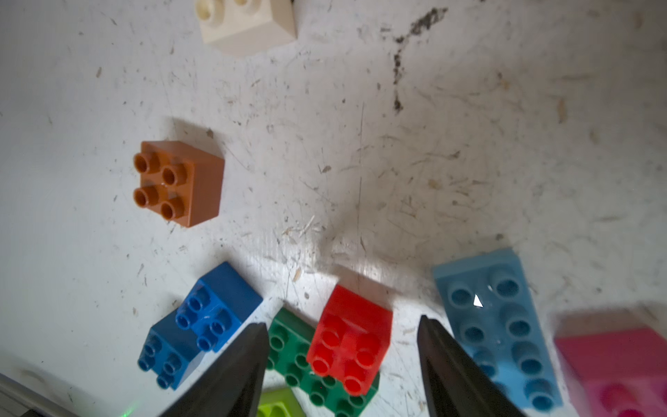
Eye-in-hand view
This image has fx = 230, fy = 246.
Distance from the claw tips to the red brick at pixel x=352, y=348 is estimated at 15 mm.
